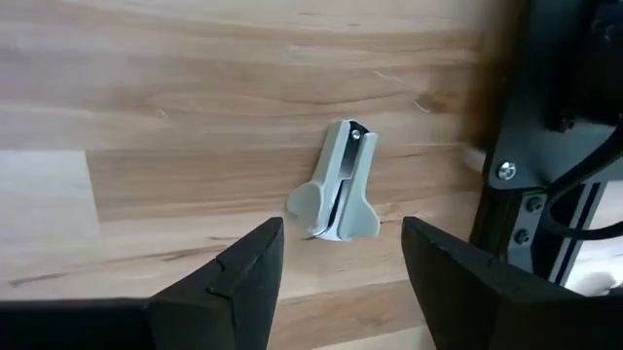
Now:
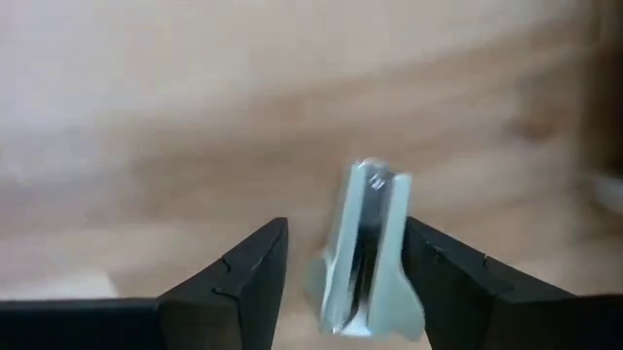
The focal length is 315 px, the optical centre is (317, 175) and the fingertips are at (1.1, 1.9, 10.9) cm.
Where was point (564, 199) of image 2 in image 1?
[446, 158]
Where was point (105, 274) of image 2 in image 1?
[83, 151]
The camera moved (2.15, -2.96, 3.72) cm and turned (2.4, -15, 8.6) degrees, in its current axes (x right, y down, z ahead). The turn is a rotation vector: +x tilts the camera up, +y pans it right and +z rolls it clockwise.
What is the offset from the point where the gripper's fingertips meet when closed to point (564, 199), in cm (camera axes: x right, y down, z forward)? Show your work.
In image 1: (446, 158)
Lens distortion: small
With the camera's turn undone = (446, 158) rotated by (-2.4, 15, -8.6) degrees = (552, 141)
Shift in y = 141 - 199 = -58 px
Pixels from centre = 141 - 175 = -34 px
Depth = (focal length × move down - pixels from centre × move ahead) / shift = (315 × (-2.96) - (-34) × 3.72) / (-58) = (-932.4 - (-126.48)) / (-58) = -805.92 / (-58) = 13.9 cm
Right of the camera = (x - centre x) × depth / focal length = (564 - 317) × 13.9 / 315 = 10.9 cm
Down from the camera = (y - centre y) × depth / focal length = (199 - 175) × 13.9 / 315 = 1.1 cm
From the fingertips = (right, down, depth) - fingertips = (10.9, 1.1, 13.9) - (1.1, 1.9, 10.9) = (9.8, -0.8, 3.0) cm
Between the fingers? no
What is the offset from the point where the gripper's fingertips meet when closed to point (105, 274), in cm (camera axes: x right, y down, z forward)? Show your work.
In image 1: (83, 151)
Lens distortion: small
With the camera's turn undone = (83, 151) rotated by (-2.4, 15, -8.6) degrees = (192, 191)
Shift in x = 192 - 105 = 87 px
Pixels from centre = 192 - 317 = -125 px
Depth = (focal length × move right - pixels from centre × move ahead) / shift = (315 × 2.15 - (-125) × 3.72) / 87 = (677.25 - (-465)) / 87 = 1142.25 / 87 = 13.1 cm
Right of the camera = (x - centre x) × depth / focal length = (105 - 317) × 13.1 / 315 = -8.8 cm
Down from the camera = (y - centre y) × depth / focal length = (274 - 175) × 13.1 / 315 = 4.1 cm
From the fingertips = (right, down, depth) - fingertips = (-8.8, 4.1, 13.1) - (1.1, 1.9, 10.9) = (-9.9, 2.2, 2.2) cm
Between the fingers? no
